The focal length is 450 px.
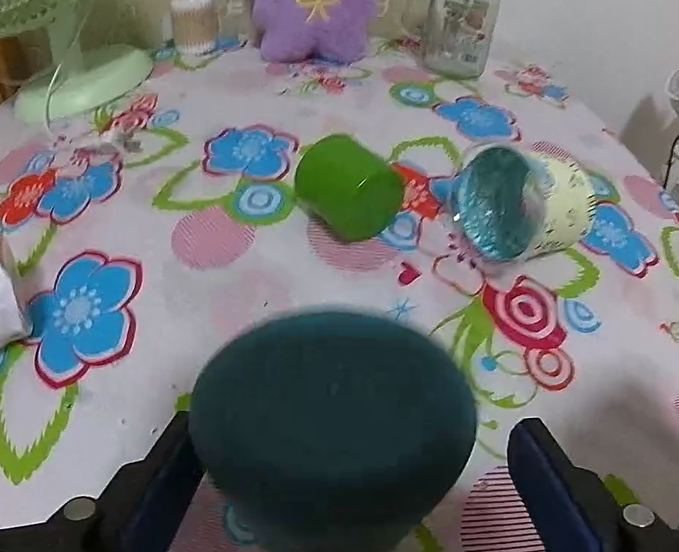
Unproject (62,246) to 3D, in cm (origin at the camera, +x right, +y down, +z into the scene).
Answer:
(-18.7, -2.2, 26.4)

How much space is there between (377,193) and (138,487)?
0.684ft

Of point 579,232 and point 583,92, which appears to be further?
point 583,92

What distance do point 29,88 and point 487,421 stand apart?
0.555 m

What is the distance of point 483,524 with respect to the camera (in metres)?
0.166

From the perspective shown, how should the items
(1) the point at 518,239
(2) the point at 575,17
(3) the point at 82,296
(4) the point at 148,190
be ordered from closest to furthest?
(3) the point at 82,296 → (1) the point at 518,239 → (4) the point at 148,190 → (2) the point at 575,17

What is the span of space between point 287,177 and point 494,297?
6.50 inches

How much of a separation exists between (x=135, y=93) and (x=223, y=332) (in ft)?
1.079

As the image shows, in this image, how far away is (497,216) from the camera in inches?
11.02

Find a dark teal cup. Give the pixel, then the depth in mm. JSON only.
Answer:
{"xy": [333, 431], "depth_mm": 84}

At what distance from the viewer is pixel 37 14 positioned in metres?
0.290

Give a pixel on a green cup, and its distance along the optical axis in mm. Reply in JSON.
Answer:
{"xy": [347, 196], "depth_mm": 243}

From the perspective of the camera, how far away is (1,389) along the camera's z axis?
0.191m

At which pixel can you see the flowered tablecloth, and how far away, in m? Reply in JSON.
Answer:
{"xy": [219, 255], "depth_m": 0.263}

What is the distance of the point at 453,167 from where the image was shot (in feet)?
1.112

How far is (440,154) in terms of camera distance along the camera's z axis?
0.350 m

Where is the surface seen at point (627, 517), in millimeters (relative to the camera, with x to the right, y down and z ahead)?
(55, 46, 65)

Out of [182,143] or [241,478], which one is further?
[182,143]

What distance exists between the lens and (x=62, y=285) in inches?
9.49

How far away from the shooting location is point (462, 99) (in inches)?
16.83

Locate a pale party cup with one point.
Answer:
(521,210)
